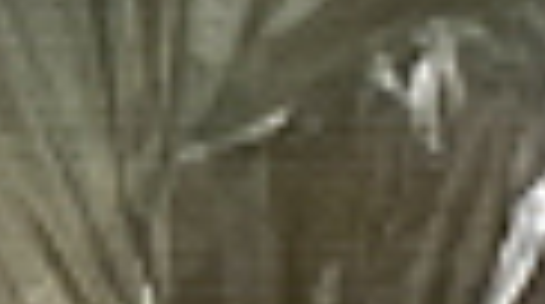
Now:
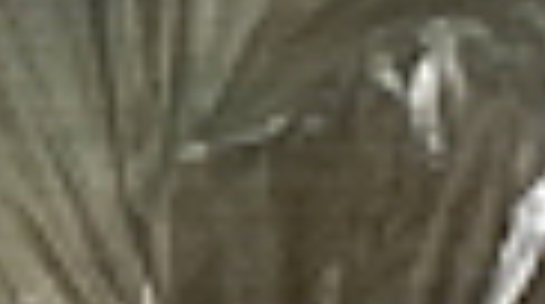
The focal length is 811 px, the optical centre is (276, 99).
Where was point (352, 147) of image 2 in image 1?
[350, 148]
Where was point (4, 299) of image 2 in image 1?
[5, 295]
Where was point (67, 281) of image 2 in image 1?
[67, 278]
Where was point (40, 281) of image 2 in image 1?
[41, 278]
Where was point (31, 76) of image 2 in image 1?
[37, 69]
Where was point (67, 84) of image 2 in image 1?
[73, 77]
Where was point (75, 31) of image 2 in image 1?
[82, 24]
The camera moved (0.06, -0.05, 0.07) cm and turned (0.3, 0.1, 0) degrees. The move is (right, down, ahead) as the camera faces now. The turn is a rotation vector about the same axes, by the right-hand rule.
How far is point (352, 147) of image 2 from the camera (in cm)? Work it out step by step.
Same point in image 1: (350, 148)
Lens distortion: small
Corrected for the turn = (350, 148) rotated by (-0.3, -0.1, 0) degrees = (349, 152)
Parallax in y = 152 - 147 = 5 px, too small to triangulate
Depth by eye ≈ 12.8 cm
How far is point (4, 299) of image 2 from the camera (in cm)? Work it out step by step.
Same point in image 1: (5, 295)
Lens distortion: small
Corrected for the turn = (5, 295) rotated by (-0.3, -0.1, 0) degrees = (3, 300)
Parallax in x = 3 - 4 = -1 px, too small to triangulate
Depth by eye ≈ 14.4 cm
